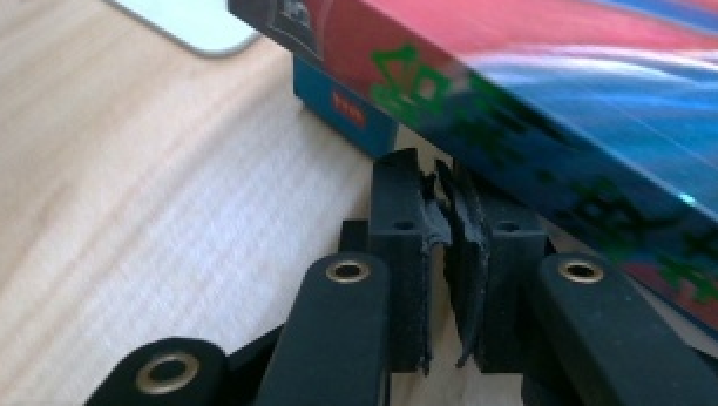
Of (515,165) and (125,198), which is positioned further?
(125,198)

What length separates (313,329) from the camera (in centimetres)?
6.4

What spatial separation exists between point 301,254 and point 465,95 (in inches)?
2.42

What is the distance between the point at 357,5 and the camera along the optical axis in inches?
2.97

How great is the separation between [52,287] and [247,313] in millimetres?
43

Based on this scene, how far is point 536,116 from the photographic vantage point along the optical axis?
0.069 m

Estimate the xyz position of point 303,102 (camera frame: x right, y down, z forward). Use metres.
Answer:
(-0.015, -0.028, 0.144)

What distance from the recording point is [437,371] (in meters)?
0.107

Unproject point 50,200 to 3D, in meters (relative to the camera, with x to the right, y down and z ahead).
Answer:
(-0.073, -0.001, 0.127)

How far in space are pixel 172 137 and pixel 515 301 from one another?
10.0cm

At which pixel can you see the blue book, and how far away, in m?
(343, 111), 0.131 m

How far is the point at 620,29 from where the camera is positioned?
0.238 feet

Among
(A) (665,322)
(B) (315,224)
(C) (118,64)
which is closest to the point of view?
(A) (665,322)

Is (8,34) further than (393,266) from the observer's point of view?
Yes

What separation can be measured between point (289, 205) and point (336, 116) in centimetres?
2.7

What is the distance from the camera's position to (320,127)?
5.52 inches

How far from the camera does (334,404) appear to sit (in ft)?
0.173

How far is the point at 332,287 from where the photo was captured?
0.234 ft
